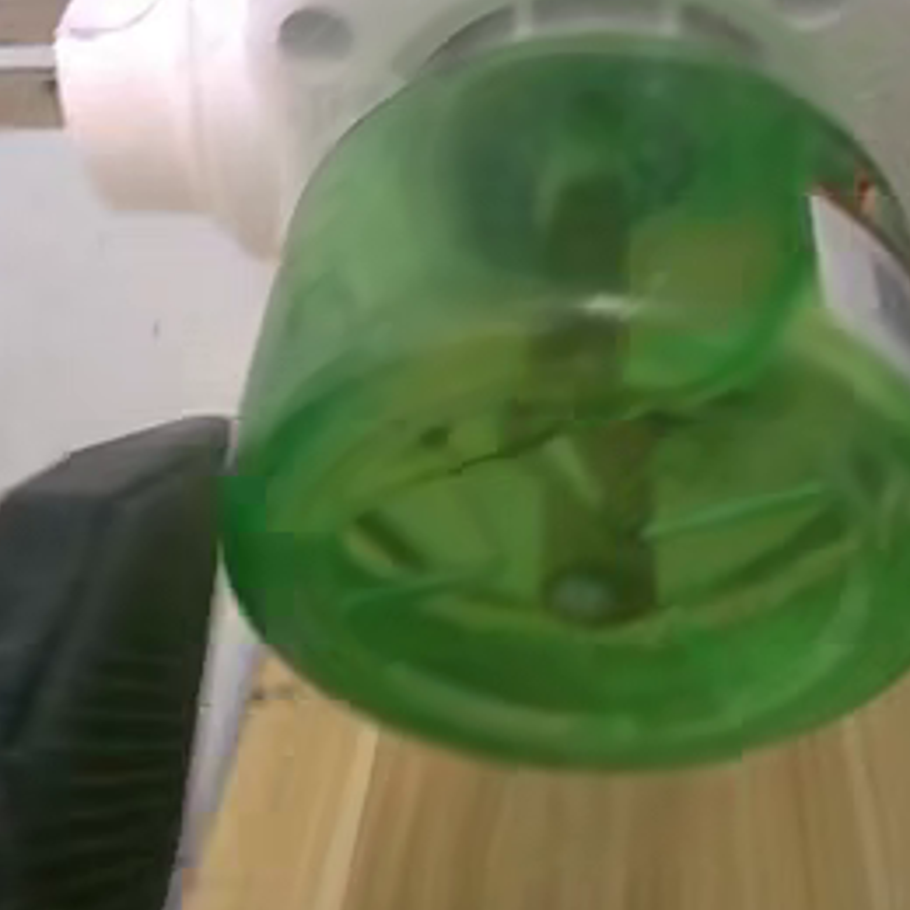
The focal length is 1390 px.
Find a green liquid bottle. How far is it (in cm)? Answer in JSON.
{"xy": [694, 467], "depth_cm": 8.0}
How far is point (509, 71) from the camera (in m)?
0.092
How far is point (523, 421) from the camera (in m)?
0.078
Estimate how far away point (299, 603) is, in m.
0.087
